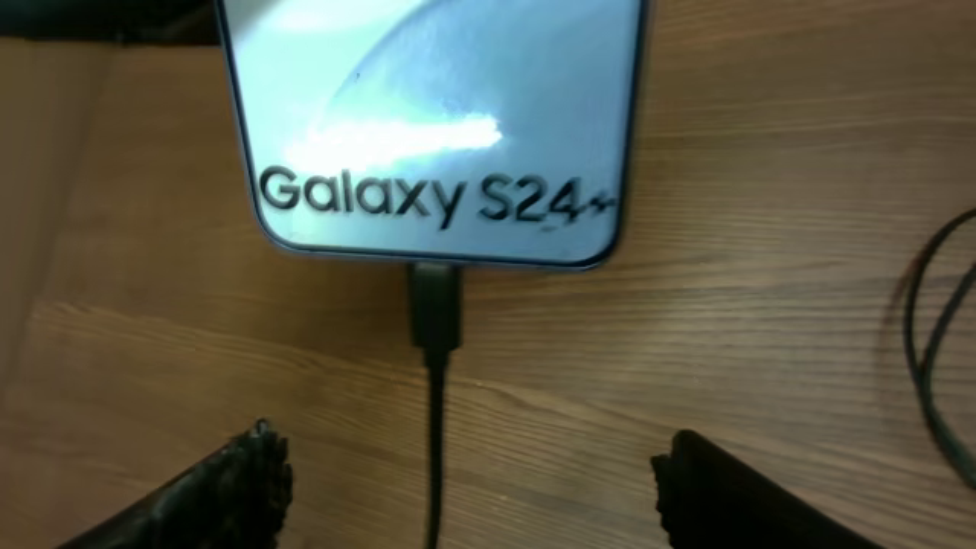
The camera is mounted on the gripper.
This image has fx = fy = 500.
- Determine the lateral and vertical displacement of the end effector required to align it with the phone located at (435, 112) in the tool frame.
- Move 0.9 centimetres left and 6.0 centimetres up.
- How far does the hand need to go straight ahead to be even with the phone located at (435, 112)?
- About 2.0 centimetres, forward only.
